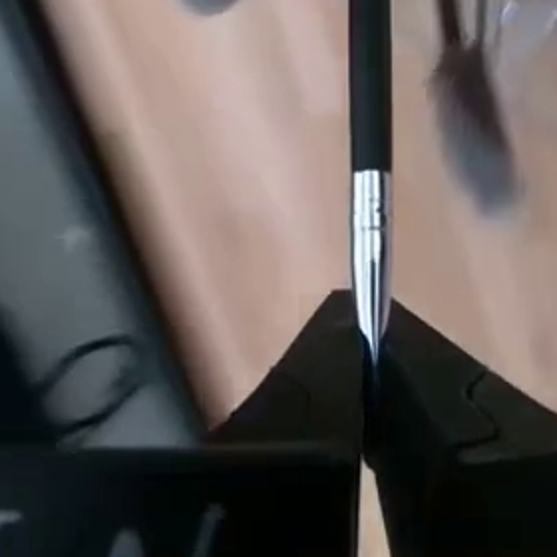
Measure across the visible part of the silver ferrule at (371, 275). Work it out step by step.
Real span ≈ 2.5 cm
Edge pixels: (370, 171), (373, 356)
Span in the image = √((373 − 370)² + (356 − 171)²) = 185 px
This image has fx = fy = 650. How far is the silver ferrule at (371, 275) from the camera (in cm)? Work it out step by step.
Depth = focal length × real span ÷ span in the image = 650 × 2.5 ÷ 185 = 8.8 cm
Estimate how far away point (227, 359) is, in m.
0.36
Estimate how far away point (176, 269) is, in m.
0.36
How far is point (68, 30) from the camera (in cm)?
33.9
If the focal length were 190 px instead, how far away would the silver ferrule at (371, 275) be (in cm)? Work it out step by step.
Depth = focal length × real span ÷ span in the image = 190 × 2.5 ÷ 185 = 2.6 cm
